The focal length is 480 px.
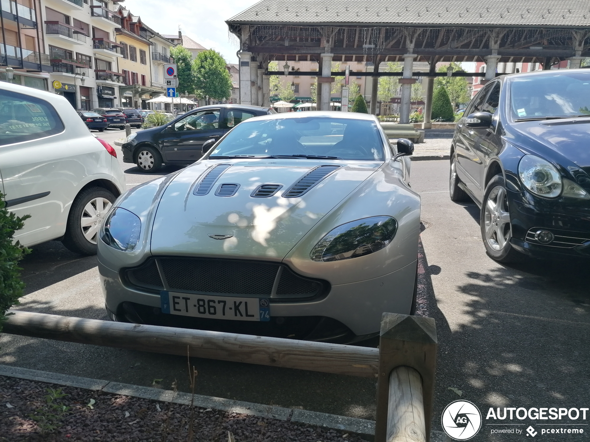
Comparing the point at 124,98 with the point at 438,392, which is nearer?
the point at 438,392

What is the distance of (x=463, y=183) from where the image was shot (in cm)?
659

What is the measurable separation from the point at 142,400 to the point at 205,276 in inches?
26.0

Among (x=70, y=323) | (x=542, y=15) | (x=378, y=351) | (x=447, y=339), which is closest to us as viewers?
(x=378, y=351)

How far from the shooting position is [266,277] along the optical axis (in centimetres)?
250

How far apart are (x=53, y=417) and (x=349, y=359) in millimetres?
1378

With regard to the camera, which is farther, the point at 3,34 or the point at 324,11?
the point at 3,34

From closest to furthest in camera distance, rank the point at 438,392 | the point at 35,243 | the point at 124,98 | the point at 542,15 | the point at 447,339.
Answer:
the point at 438,392 < the point at 447,339 < the point at 35,243 < the point at 542,15 < the point at 124,98

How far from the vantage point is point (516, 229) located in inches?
154

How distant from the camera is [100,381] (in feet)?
7.97

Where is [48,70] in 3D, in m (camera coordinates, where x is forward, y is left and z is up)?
(42.56, 21.72, 13.23)

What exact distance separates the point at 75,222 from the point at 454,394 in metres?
3.70

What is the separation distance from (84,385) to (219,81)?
74.9 m

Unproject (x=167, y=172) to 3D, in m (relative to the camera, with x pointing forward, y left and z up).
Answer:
(11.74, 3.11, 1.19)

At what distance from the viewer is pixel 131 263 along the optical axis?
2.66m

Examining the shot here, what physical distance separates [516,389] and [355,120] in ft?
9.10

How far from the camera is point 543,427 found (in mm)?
2234

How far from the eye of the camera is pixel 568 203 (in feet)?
11.7

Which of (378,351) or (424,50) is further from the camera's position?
(424,50)

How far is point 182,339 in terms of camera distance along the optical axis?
190cm

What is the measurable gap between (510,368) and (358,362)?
1.49 m

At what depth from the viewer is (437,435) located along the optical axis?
6.59 ft

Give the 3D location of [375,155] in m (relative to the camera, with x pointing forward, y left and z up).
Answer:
(3.98, -0.67, 0.54)
